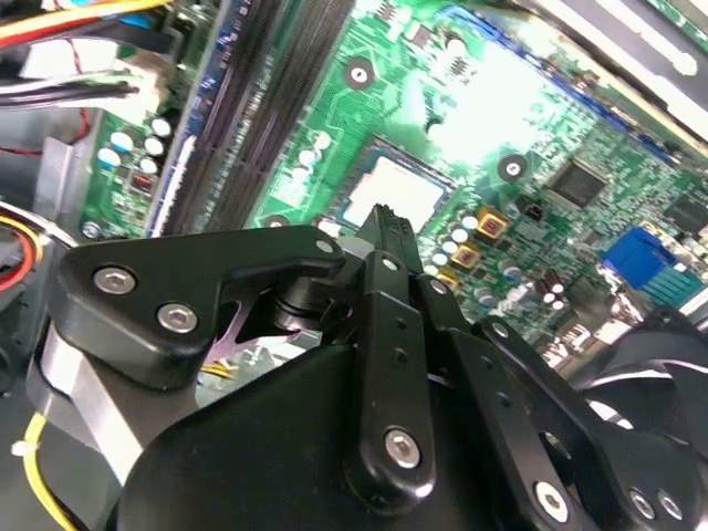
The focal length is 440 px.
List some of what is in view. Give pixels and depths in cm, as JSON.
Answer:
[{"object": "cpu", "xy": [393, 187], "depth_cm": 18.4}]

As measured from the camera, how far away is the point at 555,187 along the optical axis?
0.19 meters

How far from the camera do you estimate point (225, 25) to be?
12.9 cm

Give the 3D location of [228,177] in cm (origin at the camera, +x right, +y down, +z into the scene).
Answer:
(-5.2, -3.6, 18.3)

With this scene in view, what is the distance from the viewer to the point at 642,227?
0.20 meters

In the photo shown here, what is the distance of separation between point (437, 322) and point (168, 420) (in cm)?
6.6

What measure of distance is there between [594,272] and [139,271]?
208mm

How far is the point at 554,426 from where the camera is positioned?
102mm

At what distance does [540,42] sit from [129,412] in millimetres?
119

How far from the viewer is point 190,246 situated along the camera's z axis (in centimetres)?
8.8

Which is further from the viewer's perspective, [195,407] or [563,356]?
[563,356]

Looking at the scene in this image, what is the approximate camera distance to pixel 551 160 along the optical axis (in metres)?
0.18

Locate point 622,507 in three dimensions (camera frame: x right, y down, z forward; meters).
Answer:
(0.049, 0.044, 0.079)

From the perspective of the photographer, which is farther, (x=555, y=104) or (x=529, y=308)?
(x=529, y=308)

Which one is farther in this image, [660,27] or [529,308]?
[529,308]

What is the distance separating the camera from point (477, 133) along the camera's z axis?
17.7 cm

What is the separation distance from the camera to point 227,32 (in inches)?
5.38

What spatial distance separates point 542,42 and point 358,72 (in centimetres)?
7.6
